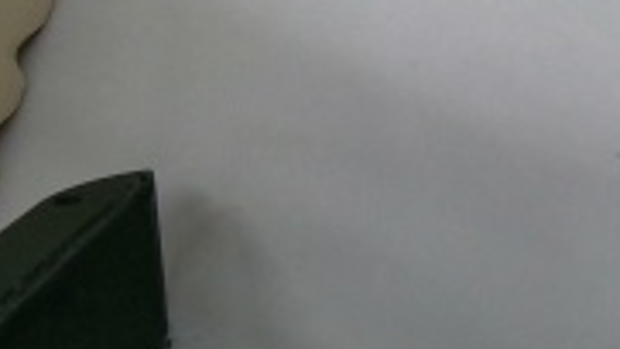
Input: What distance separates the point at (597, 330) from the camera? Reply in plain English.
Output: The distance between the lens and the point at (597, 330) is 0.101 m.
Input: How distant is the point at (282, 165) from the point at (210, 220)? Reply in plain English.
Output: Measured point to point, the point at (210, 220) and the point at (282, 165) are 0.014 m apart.
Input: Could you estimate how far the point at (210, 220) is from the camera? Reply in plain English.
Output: The camera is separated from the point at (210, 220) by 0.118 m.
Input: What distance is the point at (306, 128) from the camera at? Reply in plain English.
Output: Relative to the camera, the point at (306, 128) sits at a depth of 0.121 m.
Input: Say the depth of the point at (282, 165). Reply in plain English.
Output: The distance from the camera to the point at (282, 165) is 0.120 m.
